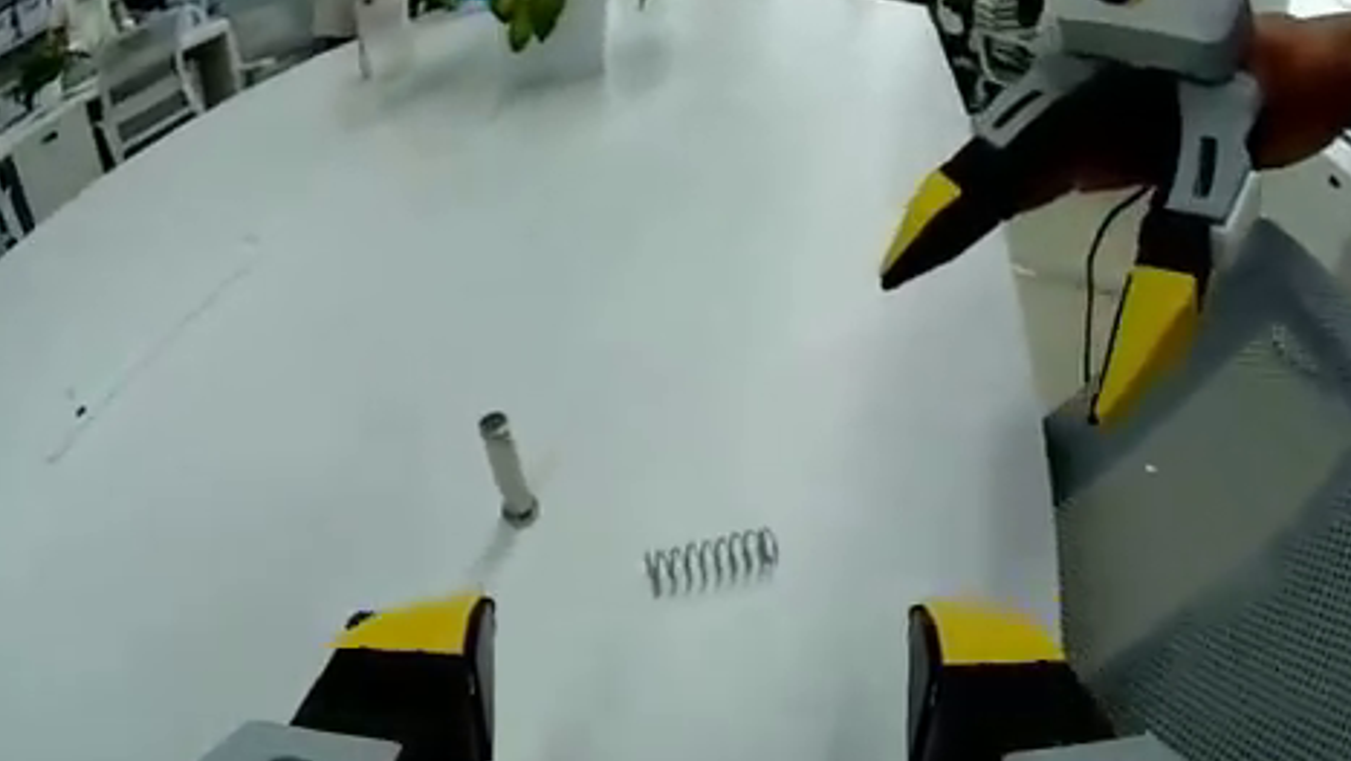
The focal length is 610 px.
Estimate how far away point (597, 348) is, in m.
0.33
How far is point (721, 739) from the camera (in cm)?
17.9
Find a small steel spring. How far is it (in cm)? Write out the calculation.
Pixel: (707, 562)
Endpoints: (649, 575), (777, 548)
Size in pixels = √((777 − 649)² + (575 − 548)²) = 131 px
True size ≈ 5.3 cm
Depth = focal length × true size ÷ size in pixels = 610 × 5.3 ÷ 131 = 24.7 cm
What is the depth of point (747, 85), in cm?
72.9
